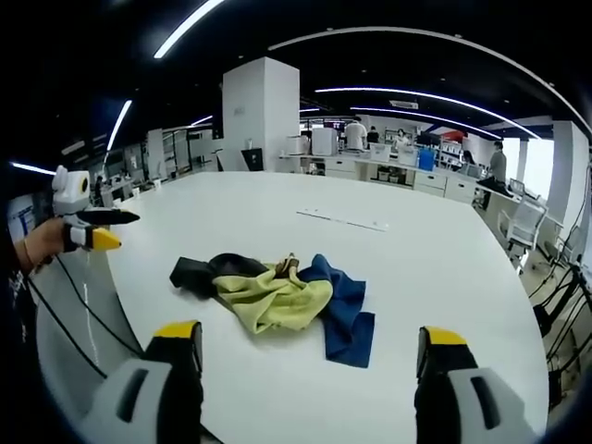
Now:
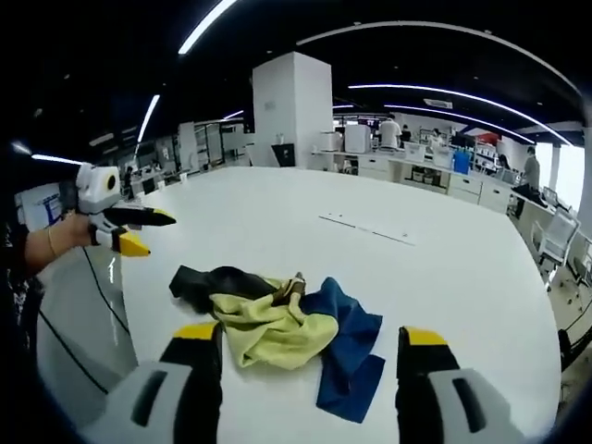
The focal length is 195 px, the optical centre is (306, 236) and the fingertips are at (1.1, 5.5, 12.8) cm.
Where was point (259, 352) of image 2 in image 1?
[271, 316]
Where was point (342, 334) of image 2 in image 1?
[335, 297]
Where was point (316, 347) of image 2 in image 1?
[317, 306]
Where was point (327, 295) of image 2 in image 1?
[319, 267]
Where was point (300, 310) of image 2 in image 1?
[299, 279]
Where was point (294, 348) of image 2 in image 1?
[300, 308]
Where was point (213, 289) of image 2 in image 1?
[215, 273]
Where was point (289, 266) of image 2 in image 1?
[277, 253]
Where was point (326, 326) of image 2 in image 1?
[323, 287]
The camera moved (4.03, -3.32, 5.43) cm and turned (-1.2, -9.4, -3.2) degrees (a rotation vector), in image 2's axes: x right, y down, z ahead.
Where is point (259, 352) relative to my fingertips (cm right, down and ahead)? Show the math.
In image 1: (271, 316)
Lens distortion: too large to triangulate
Depth by eye ~ 18.7 cm
Right of the camera ~ -5.3 cm
Down from the camera ~ 13.1 cm
From the fingertips = (right, down, depth) - fingertips = (-5.3, 13.1, 18.7) - (1.1, 5.5, 12.8) = (-6.4, 7.6, 5.9) cm
Between the fingers? no
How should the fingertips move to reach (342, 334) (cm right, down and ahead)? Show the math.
In image 1: (335, 297)
Lens distortion: too large to triangulate
Depth by eye ~ 22.2 cm
Right of the camera ~ 4.6 cm
Down from the camera ~ 12.4 cm
From the fingertips = (right, down, depth) - fingertips = (4.6, 12.4, 22.2) - (1.1, 5.5, 12.8) = (3.5, 6.9, 9.4) cm
Between the fingers? no
